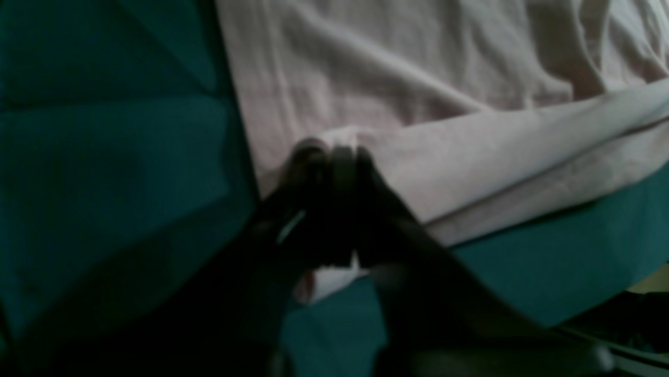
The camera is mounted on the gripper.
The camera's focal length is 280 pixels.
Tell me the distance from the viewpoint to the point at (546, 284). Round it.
Around 0.20 m.
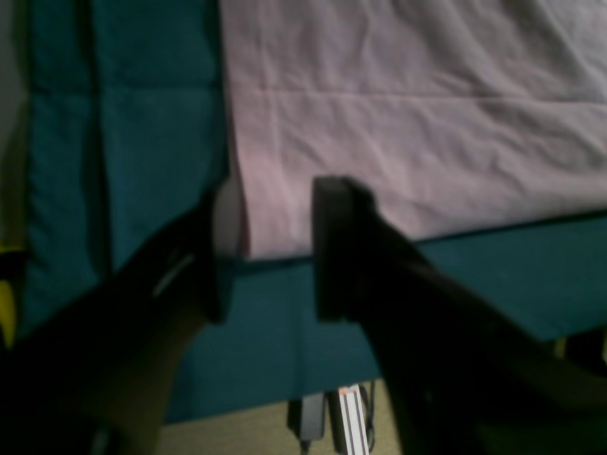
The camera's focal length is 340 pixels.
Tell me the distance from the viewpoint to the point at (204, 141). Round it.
Around 0.19 m.
